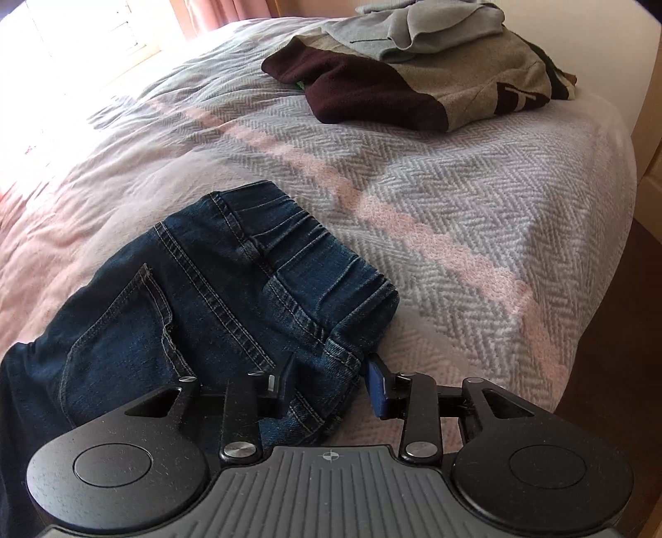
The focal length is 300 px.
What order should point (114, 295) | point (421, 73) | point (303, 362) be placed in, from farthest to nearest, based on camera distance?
point (421, 73) → point (114, 295) → point (303, 362)

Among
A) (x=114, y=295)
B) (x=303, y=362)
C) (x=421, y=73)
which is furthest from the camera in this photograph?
(x=421, y=73)

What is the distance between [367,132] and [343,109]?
0.045 metres

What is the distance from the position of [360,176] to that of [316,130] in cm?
9.4

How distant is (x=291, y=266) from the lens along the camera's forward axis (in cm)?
19.2

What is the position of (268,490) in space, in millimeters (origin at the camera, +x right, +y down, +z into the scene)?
(-11, 37, 45)

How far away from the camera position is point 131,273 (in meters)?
0.199

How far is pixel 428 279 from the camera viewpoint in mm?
200

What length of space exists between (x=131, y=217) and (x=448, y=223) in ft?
1.116

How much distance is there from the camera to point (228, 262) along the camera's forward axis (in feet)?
0.649

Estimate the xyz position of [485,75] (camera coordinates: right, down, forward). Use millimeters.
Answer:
(185, -248, 268)

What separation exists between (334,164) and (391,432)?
24.4 cm

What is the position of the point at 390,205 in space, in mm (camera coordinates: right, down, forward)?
(50, -65, 250)

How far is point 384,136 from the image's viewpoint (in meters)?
0.293

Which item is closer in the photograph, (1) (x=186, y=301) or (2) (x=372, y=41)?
(1) (x=186, y=301)

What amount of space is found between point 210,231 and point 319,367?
12.6cm

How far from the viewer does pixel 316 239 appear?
0.197 meters

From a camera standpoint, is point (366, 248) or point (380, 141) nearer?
point (366, 248)

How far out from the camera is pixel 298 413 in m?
0.139

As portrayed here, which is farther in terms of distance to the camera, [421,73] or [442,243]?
[421,73]

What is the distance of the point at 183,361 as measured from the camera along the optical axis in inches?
6.61

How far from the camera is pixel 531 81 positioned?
25.0cm

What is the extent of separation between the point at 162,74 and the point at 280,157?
860 millimetres
